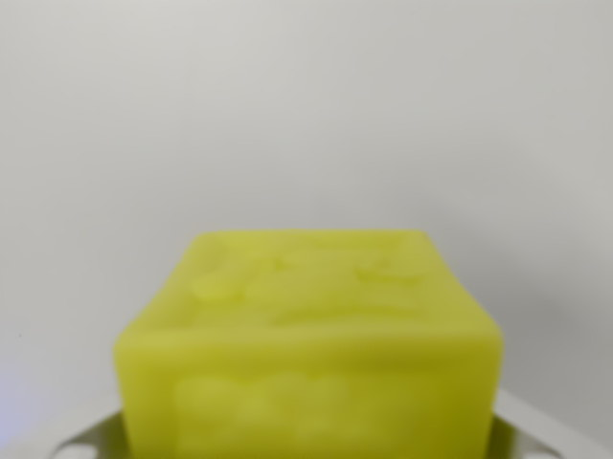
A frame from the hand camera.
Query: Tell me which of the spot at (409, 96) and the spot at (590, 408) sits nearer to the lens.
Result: The spot at (409, 96).
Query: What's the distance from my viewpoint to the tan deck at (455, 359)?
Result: I can't see the tan deck here.
